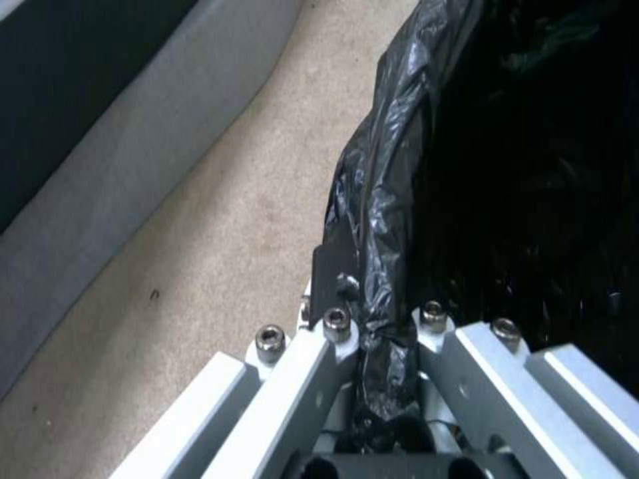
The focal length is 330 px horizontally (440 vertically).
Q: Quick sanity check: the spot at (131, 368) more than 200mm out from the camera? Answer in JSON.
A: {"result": true}
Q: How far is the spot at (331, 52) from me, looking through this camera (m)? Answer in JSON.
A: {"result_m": 0.740}
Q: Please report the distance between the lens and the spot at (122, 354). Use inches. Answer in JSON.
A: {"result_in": 19.6}
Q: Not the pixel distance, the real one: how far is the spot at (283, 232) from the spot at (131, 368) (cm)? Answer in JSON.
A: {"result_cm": 27.5}
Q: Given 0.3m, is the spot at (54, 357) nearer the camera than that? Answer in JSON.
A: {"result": false}
